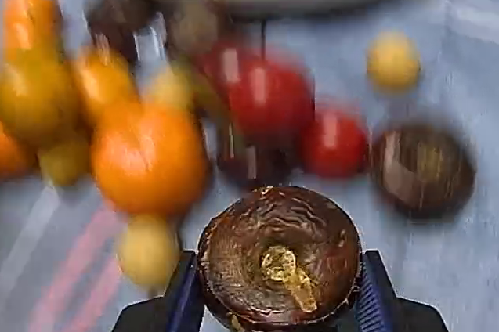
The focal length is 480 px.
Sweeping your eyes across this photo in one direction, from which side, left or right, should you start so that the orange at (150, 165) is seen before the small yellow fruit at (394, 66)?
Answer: left
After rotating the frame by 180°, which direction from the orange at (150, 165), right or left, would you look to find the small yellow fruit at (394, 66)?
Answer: left
